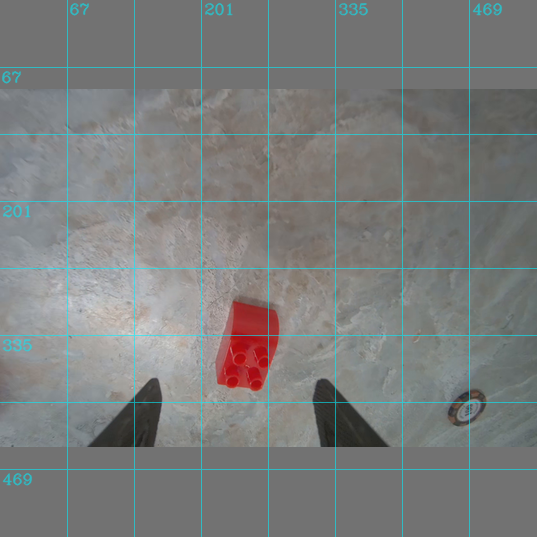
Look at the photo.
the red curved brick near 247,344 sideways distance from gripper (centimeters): 0.5 to the right
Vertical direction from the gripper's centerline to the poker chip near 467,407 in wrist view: down
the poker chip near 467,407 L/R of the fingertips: right
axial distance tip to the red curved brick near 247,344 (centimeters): 3.9
